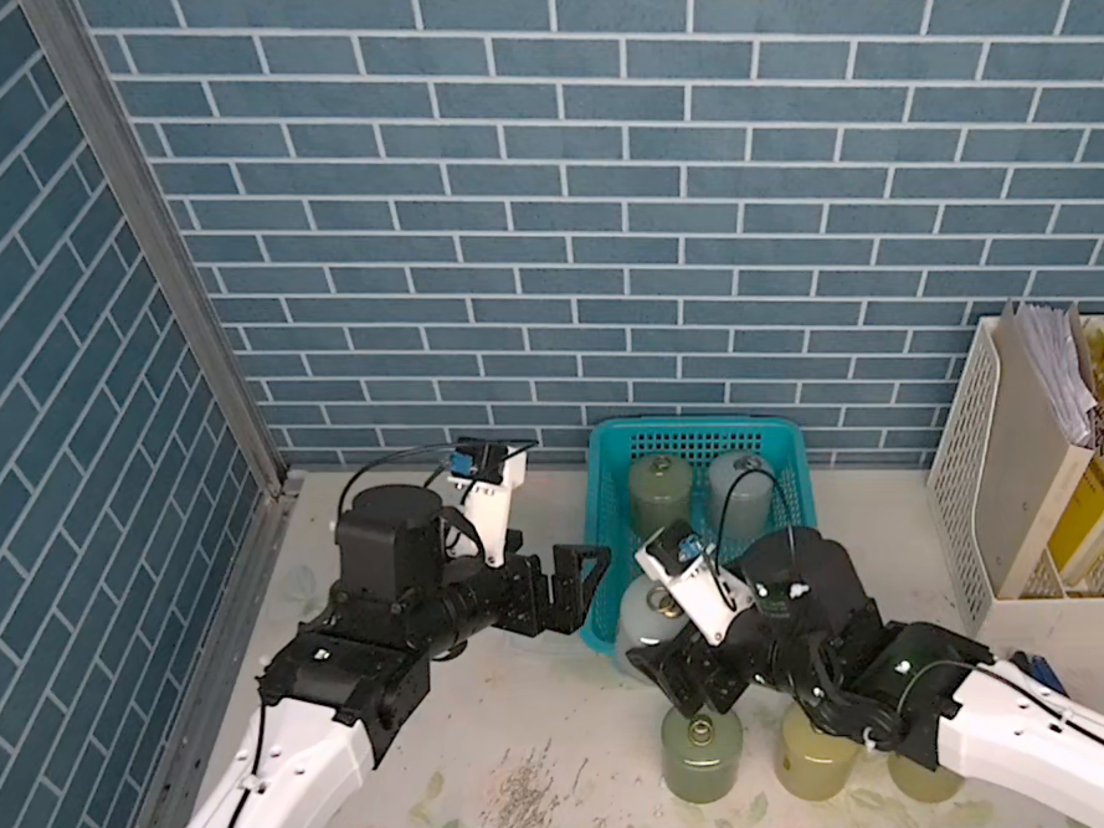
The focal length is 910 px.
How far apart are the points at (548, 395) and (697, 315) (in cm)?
22.9
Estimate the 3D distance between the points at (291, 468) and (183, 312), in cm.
26.8
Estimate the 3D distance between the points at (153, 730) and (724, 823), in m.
0.63
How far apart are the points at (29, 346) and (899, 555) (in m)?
0.93
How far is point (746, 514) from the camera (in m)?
1.13
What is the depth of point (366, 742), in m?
0.54
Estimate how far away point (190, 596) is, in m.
1.08
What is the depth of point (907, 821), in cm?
92.8
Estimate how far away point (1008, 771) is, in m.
0.53
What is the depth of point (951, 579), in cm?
113.0
